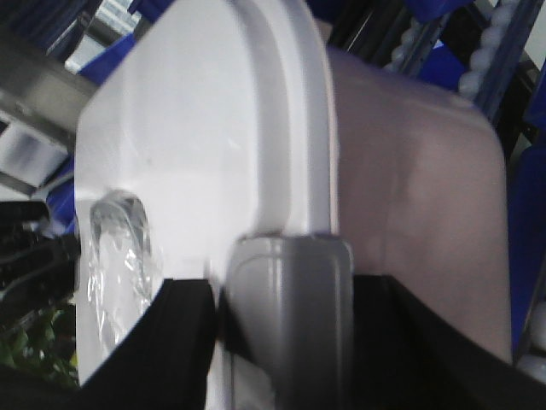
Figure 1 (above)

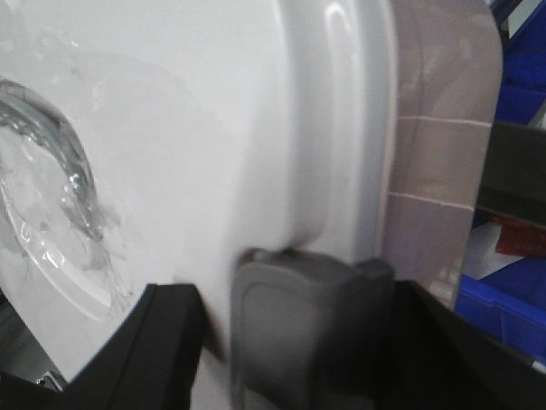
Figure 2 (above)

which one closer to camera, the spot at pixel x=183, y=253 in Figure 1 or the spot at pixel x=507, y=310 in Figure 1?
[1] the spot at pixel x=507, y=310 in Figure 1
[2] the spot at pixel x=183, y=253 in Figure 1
[2]
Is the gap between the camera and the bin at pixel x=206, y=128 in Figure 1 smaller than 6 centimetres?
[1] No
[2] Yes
[1]
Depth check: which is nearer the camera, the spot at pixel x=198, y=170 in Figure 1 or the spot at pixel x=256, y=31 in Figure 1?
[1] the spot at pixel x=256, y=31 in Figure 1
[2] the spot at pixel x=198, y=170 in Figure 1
[1]
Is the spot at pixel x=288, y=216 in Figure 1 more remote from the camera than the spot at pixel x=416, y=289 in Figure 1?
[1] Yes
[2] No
[2]
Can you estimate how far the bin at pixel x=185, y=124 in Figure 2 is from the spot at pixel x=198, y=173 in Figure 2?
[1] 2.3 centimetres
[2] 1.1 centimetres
[2]
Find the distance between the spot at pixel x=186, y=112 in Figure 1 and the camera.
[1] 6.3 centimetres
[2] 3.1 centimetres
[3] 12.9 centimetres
[3]
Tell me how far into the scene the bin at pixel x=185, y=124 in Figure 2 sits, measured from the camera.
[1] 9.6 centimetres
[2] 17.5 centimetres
[1]
